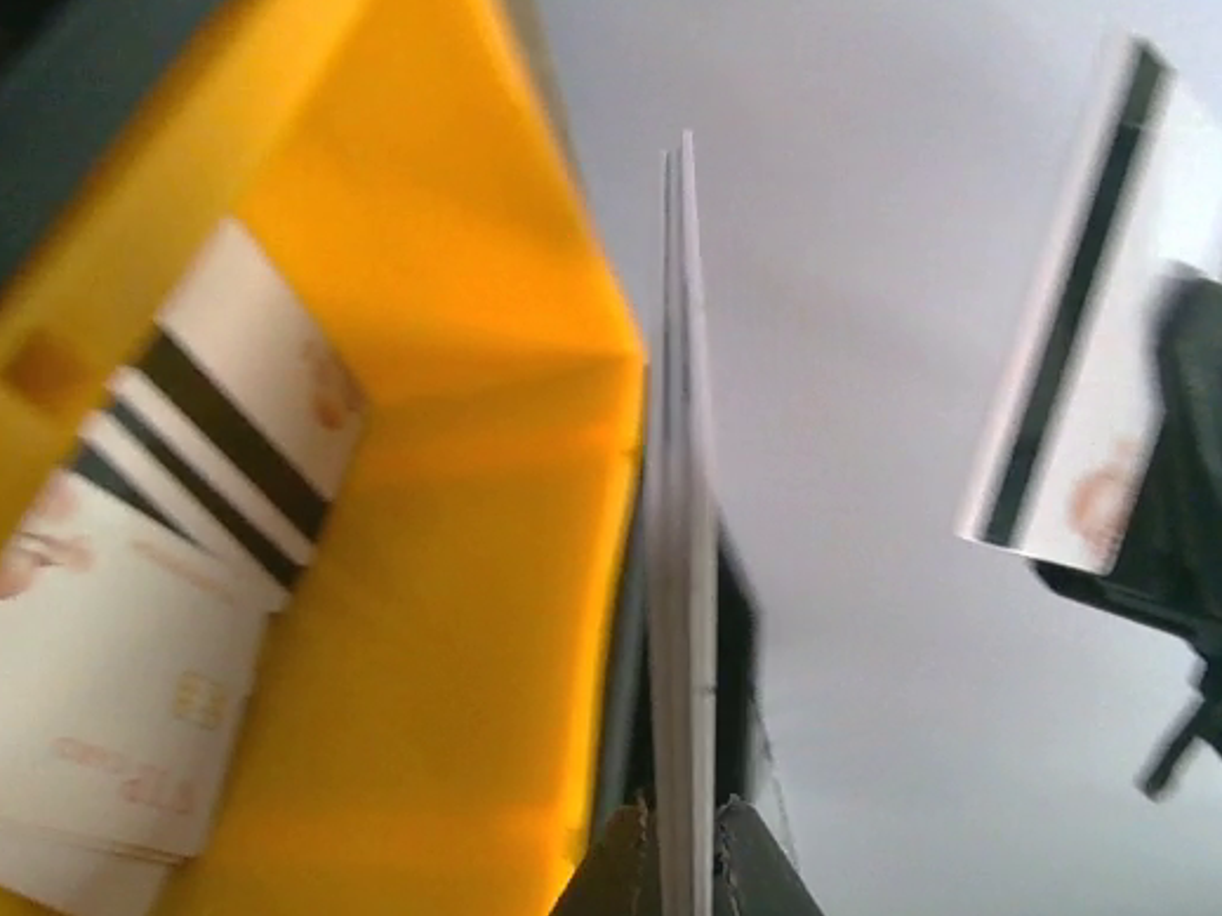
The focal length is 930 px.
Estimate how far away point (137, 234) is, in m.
0.083
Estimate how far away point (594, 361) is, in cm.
21.8
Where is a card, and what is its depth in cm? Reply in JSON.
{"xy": [93, 672], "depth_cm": 15.4}
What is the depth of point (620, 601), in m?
0.191
